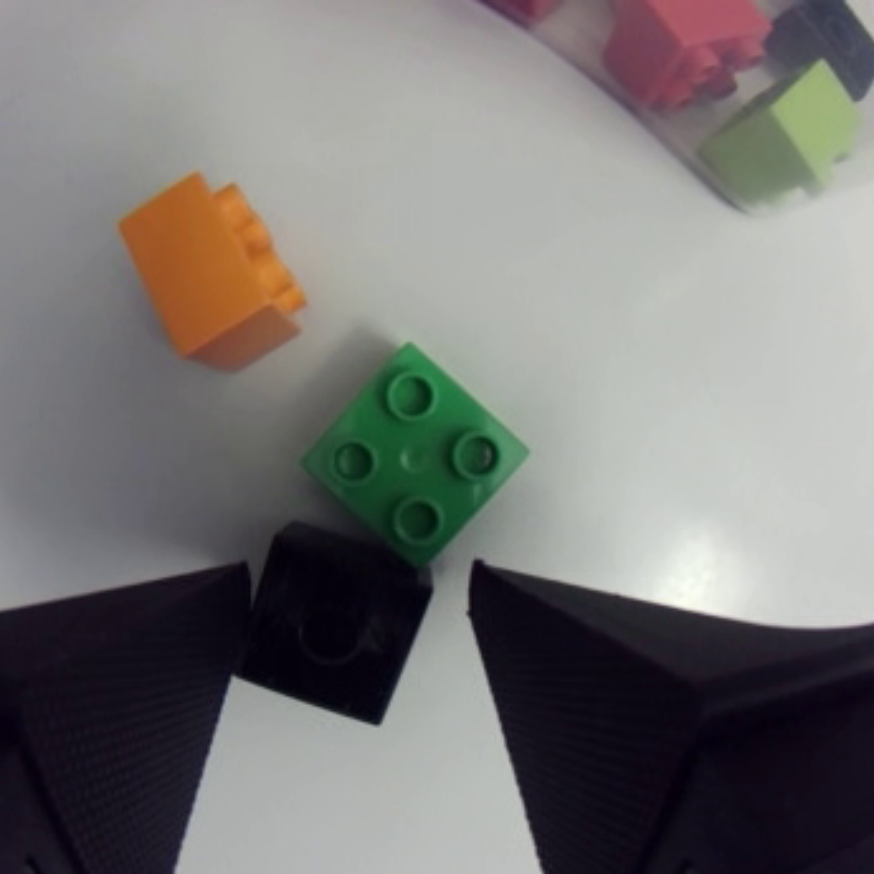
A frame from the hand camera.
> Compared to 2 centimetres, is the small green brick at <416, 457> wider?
yes
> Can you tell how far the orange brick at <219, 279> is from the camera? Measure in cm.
Close to 9.8 centimetres.
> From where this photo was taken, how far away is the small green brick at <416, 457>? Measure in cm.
Depth: 10.7 centimetres.
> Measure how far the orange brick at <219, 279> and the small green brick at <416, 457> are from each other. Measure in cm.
approx 4.8 centimetres
